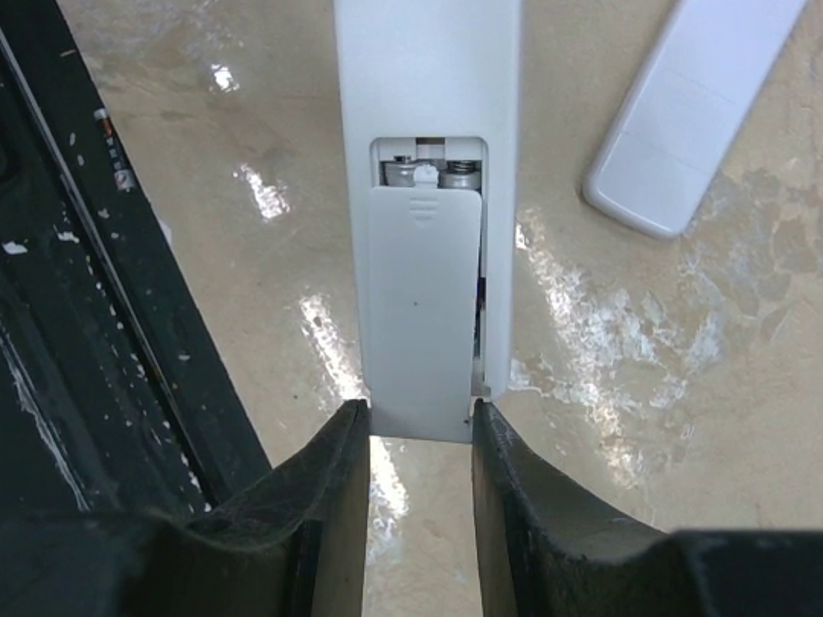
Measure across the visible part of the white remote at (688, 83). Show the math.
Actual size ≈ 5.3 cm
Endpoints: (646, 61), (746, 114)
Apparent size = √((746 − 646)² + (114 − 61)²) = 113 px
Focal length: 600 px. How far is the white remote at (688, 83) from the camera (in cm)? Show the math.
Depth = focal length × actual size / apparent size = 600 × 5.3 / 113 = 28.1 cm
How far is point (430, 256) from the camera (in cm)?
13.2
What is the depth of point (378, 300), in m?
0.14
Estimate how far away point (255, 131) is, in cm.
30.2
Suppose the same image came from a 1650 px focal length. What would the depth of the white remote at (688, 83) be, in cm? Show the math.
Depth = focal length × actual size / apparent size = 1650 × 5.3 / 113 = 77.4 cm
